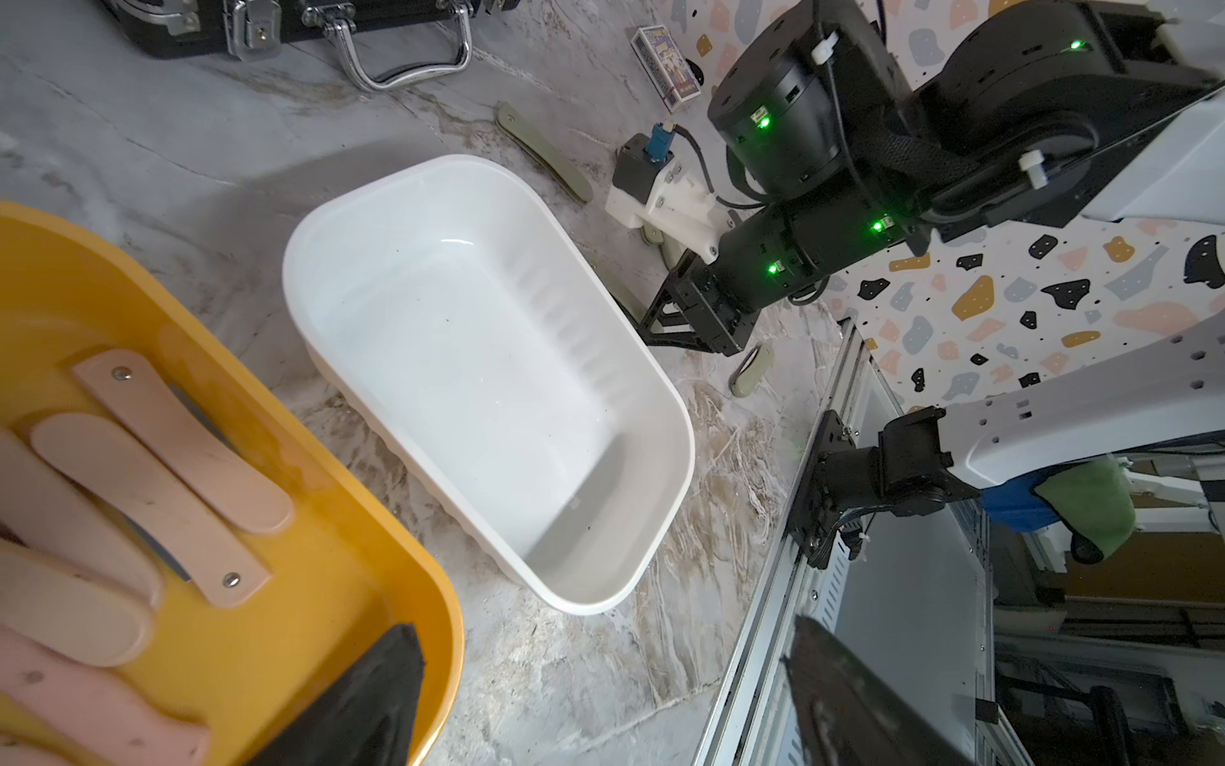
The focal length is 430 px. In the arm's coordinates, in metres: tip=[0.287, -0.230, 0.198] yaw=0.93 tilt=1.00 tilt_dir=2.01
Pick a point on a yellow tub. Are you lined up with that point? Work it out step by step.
Yellow tub: at (425, 598)
Going straight down, the gripper lands at: (442, 609)
Offset right in the picture ≈ -0.003 m
Offset up in the picture ≈ 0.004 m
Picture right, in the arm's axes = (cos(yaw), sin(yaw)) = (cos(0.93), sin(0.93)) = (0.598, 0.802)
Picture up, in the arm's axes = (-sin(yaw), cos(yaw)) = (-0.802, 0.598)
Move = offset right * picture right + offset up * picture up = -0.003 * (0.598, 0.802) + 0.004 * (-0.802, 0.598) = (-0.005, 0.000) m
New position = tip + move = (0.287, -0.230) + (-0.005, 0.000) = (0.282, -0.230) m
Distance to move = sqrt((-0.005)^2 + 0.000^2) = 0.005 m
Lined up (within 0.02 m)? 0.005 < 0.02, so yes
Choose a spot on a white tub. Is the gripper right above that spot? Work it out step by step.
White tub: at (677, 410)
Going straight down, the gripper lands at: (442, 609)
Offset right in the picture ≈ 0.151 m
Offset up in the picture ≈ 0.115 m
Picture right, in the arm's axes = (cos(yaw), sin(yaw)) = (cos(0.93), sin(0.93)) = (0.598, 0.802)
Picture up, in the arm's axes = (-sin(yaw), cos(yaw)) = (-0.802, 0.598)
Move = offset right * picture right + offset up * picture up = 0.151 * (0.598, 0.802) + 0.115 * (-0.802, 0.598) = (-0.002, 0.190) m
New position = tip + move = (0.287, -0.230) + (-0.002, 0.190) = (0.285, -0.040) m
Distance to move = sqrt((-0.002)^2 + 0.190^2) = 0.190 m
Lined up (within 0.02 m)? 0.190 >= 0.02, so no
